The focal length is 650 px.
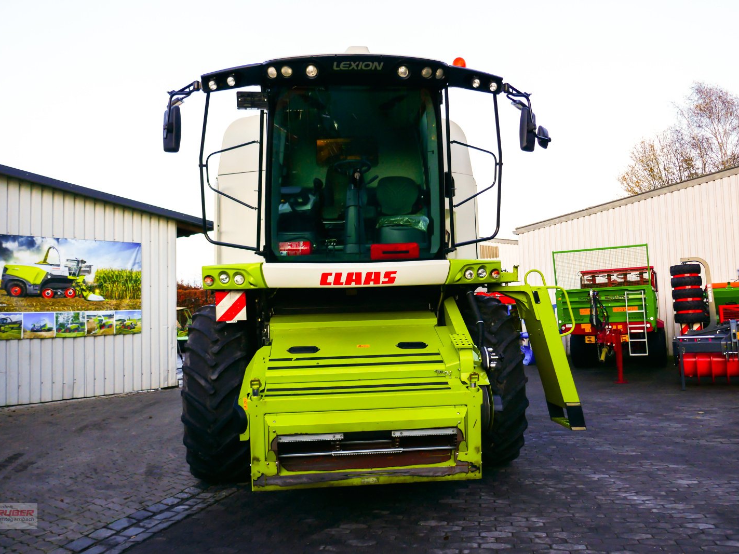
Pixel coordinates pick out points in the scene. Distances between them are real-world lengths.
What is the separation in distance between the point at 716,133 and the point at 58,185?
30.5 metres

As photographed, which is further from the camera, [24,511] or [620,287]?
[620,287]

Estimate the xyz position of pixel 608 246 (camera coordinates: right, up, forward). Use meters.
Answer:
(6.78, 0.87, 18.40)

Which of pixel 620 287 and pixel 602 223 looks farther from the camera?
pixel 602 223

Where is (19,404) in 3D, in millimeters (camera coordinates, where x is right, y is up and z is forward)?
(-5290, -1926, 9905)

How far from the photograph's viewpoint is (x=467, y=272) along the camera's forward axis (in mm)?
4790

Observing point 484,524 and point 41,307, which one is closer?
point 484,524

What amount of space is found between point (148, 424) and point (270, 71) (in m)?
5.34

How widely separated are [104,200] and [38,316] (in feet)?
7.33

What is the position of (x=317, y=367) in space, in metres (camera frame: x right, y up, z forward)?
(-0.35, -0.60, 4.36)

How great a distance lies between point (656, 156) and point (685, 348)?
2604cm

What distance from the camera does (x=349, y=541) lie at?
3.93m

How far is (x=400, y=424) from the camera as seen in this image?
395 cm

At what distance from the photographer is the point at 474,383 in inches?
163

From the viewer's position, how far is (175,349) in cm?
1233

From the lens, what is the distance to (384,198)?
528 centimetres

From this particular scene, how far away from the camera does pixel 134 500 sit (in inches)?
200

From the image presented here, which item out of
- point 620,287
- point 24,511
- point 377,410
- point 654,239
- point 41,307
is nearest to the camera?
point 377,410

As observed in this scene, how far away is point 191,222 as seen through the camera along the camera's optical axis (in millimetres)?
12566

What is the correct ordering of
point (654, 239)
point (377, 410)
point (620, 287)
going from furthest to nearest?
point (654, 239)
point (620, 287)
point (377, 410)

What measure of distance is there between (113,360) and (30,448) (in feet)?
14.1

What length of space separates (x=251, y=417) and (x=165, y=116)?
240 cm

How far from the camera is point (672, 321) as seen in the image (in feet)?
53.6
